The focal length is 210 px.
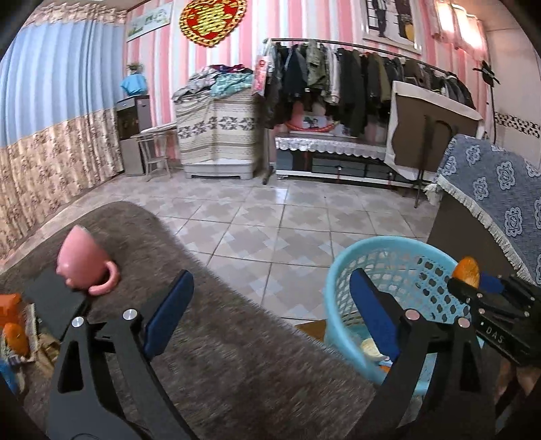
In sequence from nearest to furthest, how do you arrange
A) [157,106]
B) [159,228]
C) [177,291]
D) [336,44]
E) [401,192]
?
[177,291], [159,228], [336,44], [401,192], [157,106]

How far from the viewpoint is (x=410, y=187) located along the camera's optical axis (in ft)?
5.63

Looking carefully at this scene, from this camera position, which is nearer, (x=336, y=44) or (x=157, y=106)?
(x=336, y=44)

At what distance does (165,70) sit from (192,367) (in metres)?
2.84

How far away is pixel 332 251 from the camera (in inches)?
41.10

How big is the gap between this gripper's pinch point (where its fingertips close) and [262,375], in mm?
95

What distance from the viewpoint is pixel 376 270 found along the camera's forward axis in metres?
0.32

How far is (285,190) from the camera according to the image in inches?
68.41

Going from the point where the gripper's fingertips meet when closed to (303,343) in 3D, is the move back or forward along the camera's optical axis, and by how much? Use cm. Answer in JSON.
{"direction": "forward", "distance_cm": 4.0}

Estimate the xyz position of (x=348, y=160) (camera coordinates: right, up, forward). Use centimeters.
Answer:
(71.9, 50.4, 177.9)

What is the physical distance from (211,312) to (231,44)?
2463mm

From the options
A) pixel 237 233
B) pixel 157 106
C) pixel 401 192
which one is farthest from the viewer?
pixel 157 106

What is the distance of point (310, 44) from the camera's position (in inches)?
50.29

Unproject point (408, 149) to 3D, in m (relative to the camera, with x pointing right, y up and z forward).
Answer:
(1.119, 0.531, 1.358)

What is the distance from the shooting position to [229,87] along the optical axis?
4.903ft

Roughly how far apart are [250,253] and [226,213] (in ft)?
1.50

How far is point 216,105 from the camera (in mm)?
1602

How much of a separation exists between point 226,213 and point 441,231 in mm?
1259

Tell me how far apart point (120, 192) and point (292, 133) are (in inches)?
73.89

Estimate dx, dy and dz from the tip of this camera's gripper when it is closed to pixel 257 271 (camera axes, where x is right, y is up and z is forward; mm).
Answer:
(-59, -219, 800)

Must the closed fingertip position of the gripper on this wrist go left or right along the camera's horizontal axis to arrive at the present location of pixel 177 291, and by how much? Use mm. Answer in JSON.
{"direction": "left", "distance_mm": 43}

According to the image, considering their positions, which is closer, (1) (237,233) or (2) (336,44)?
(1) (237,233)

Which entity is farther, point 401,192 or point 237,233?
point 401,192

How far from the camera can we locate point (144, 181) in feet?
6.66

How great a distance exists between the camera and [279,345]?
163mm

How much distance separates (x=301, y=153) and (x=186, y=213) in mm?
1119

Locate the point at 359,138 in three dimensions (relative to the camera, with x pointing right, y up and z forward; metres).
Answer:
(0.906, 0.780, 1.885)
